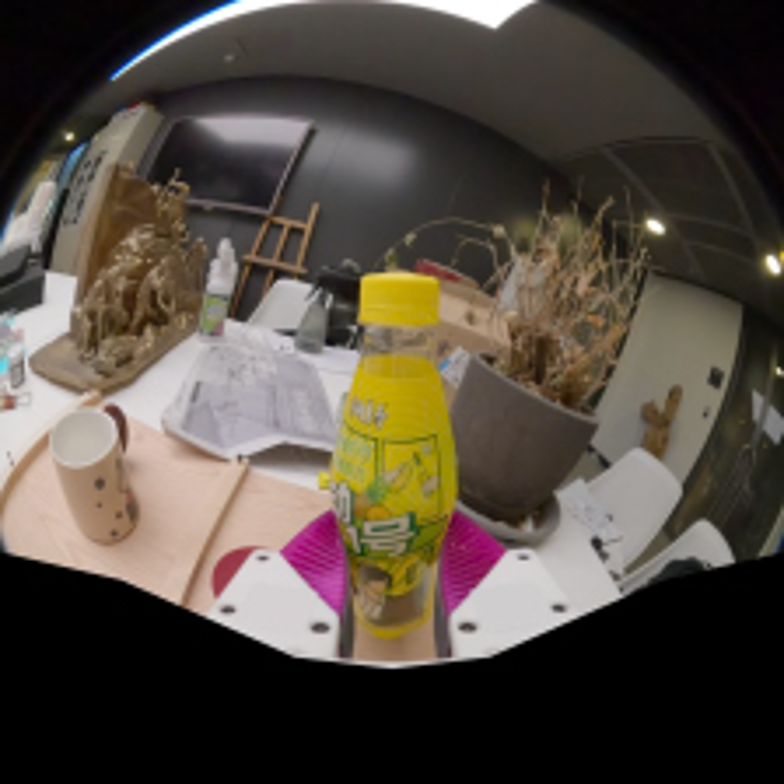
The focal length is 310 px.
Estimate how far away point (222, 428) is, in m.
0.38
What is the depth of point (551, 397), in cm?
38.5
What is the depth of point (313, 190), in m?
1.96
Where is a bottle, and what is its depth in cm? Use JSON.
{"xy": [393, 470], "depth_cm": 10.5}
